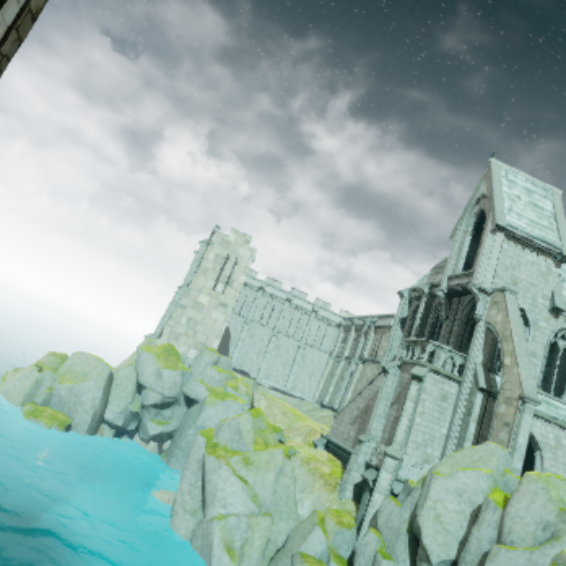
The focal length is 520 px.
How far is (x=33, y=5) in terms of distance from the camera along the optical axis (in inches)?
256

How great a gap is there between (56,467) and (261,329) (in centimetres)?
3199

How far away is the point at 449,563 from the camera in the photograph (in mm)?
24043

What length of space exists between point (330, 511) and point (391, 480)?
357 centimetres

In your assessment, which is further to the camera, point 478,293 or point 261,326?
point 261,326

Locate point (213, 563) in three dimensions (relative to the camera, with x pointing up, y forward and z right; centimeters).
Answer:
(-1350, 2790, -357)

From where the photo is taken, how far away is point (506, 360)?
2937 cm

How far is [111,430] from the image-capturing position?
46.0m

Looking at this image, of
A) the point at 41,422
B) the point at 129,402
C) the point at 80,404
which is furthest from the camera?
the point at 129,402

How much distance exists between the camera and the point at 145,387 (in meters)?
46.7

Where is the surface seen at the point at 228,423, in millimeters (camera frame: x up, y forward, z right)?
(-8113, 32705, -3416)

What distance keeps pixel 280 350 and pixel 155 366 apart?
2266 cm

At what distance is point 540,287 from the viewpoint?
3383 cm

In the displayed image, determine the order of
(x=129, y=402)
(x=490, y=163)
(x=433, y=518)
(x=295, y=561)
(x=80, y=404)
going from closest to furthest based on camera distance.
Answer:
1. (x=433, y=518)
2. (x=295, y=561)
3. (x=490, y=163)
4. (x=80, y=404)
5. (x=129, y=402)

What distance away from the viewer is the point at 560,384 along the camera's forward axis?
37.2 m

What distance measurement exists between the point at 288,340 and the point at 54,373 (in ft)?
98.4

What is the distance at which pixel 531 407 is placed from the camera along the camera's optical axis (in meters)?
27.2

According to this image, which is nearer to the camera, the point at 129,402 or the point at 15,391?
the point at 15,391

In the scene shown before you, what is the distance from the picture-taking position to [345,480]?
3283cm

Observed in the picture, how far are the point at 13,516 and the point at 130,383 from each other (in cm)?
1535

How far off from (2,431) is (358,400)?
26.5 metres

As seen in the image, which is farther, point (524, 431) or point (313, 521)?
point (313, 521)

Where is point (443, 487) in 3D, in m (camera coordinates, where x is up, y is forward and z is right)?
(-8.84, 25.56, 7.06)
